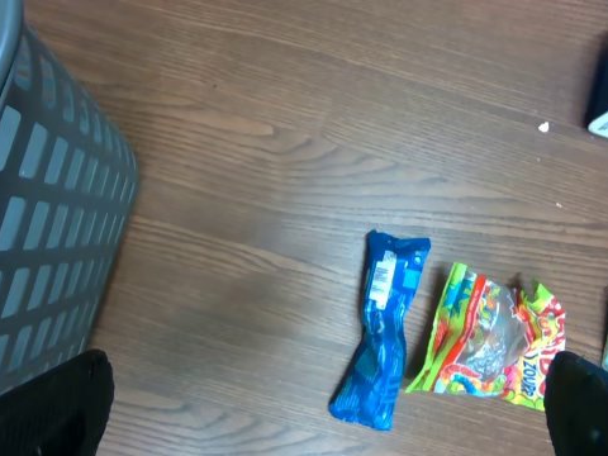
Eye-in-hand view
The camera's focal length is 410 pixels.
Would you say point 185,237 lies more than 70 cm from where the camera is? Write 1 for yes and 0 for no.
0
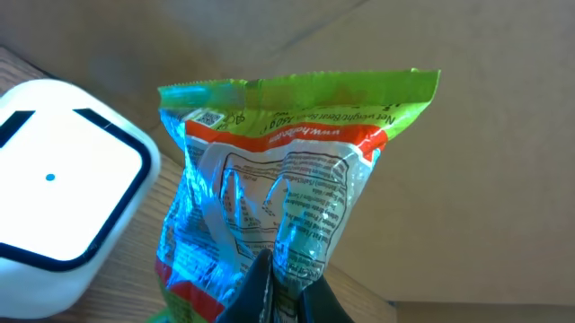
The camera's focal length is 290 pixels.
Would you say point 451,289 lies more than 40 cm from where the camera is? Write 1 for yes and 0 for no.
1
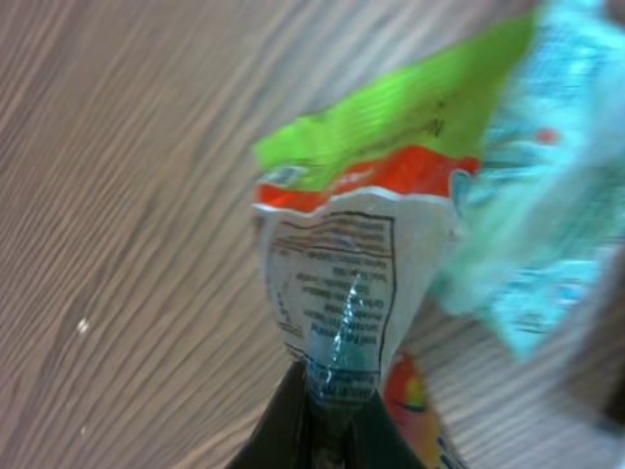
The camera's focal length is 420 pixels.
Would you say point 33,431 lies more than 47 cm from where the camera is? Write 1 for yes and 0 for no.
0
